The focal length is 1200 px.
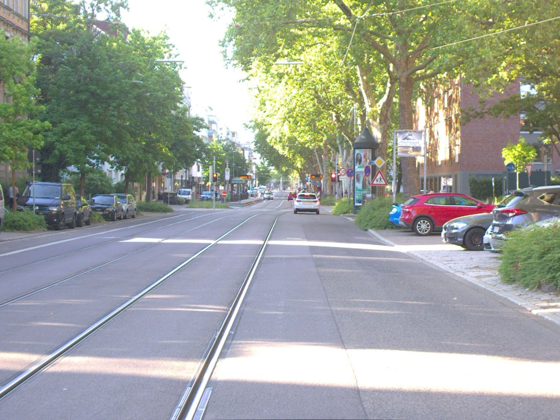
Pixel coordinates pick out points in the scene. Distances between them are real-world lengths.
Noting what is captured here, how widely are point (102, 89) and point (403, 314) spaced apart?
46966 millimetres

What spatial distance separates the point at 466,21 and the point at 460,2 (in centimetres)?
80

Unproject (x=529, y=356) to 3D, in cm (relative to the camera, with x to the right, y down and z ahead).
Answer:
(240, 140, 1154)

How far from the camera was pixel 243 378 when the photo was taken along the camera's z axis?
9.73m

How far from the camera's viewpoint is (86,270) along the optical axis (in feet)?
73.1

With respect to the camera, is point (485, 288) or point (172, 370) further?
point (485, 288)

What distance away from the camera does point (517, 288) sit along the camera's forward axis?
19.3 metres

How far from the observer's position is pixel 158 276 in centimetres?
2084

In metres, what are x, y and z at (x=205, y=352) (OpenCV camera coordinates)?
(-0.71, 1.35, 11.42)

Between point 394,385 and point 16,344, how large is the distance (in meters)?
4.11

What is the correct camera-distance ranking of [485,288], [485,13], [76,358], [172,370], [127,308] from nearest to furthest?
[172,370], [76,358], [127,308], [485,288], [485,13]

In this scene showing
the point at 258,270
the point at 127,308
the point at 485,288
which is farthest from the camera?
the point at 258,270

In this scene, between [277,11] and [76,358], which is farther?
[277,11]

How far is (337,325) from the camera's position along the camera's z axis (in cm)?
1370

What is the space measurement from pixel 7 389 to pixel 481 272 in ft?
50.1

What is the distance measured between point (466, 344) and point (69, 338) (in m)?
4.07

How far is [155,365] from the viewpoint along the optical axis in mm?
10468

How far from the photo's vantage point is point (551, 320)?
15.3 metres

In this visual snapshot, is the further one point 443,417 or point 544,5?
point 544,5

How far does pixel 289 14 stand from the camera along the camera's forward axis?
4536cm

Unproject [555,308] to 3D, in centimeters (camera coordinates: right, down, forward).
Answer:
(378, 134, 1637)

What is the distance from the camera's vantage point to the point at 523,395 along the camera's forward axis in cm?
932

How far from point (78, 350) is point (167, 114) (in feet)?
214
